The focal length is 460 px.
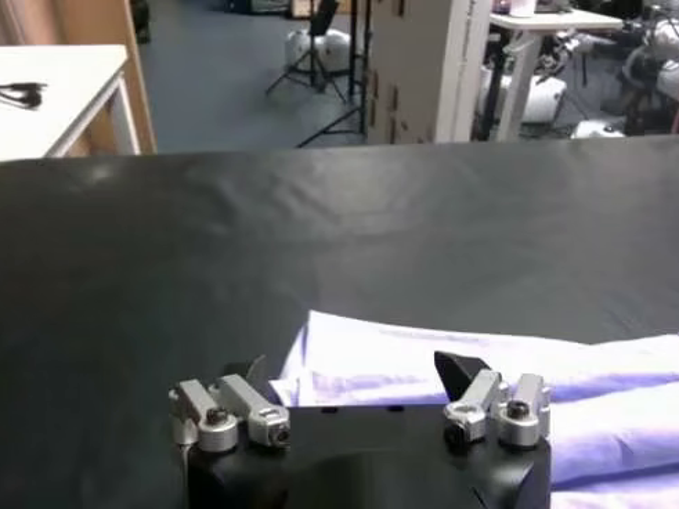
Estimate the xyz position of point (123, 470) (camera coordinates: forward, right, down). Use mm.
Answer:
(228, -110, 110)

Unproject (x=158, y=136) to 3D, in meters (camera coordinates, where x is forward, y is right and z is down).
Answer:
(2.612, -1.048, -0.681)

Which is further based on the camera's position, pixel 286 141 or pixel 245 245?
pixel 286 141

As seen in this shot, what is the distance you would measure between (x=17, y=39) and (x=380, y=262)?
168.6 centimetres

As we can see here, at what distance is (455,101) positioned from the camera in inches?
49.61

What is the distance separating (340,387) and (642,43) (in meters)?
1.718

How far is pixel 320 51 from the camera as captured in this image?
3.450 metres

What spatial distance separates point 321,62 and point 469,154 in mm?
3060

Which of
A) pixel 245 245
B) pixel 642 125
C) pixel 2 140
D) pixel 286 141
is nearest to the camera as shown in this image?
pixel 245 245

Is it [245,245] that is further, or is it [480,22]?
[480,22]

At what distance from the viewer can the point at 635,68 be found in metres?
1.931

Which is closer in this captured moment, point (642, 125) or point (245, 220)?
point (245, 220)

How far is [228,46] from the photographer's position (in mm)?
4328

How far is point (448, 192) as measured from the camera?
46.7cm

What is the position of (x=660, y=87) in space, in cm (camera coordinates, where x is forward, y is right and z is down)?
(182.7, 129.1, -66.9)

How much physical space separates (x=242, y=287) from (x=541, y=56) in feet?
7.305

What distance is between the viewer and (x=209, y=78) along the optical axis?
11.544 feet

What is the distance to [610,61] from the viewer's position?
395.2 cm

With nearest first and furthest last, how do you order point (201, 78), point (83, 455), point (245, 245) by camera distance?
point (83, 455), point (245, 245), point (201, 78)

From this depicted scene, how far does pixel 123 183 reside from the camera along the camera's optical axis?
46.3cm

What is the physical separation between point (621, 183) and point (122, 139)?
0.973m

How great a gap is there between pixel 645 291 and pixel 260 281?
0.983ft

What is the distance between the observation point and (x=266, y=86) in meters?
3.396
